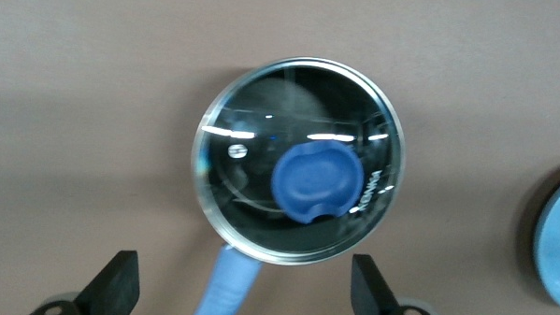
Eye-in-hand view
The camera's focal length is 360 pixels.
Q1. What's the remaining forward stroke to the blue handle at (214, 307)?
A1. The blue handle at (214, 307): 0.127 meters.

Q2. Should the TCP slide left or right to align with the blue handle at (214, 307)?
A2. Left for the blue handle at (214, 307).

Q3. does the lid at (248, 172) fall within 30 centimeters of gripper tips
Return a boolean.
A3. true

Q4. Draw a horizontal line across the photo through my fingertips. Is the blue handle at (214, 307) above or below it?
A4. In the photo, the blue handle at (214, 307) is below the fingertips.

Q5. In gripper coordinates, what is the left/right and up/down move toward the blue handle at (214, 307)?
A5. You'd move 0.035 meters to the left and 0.090 meters down.

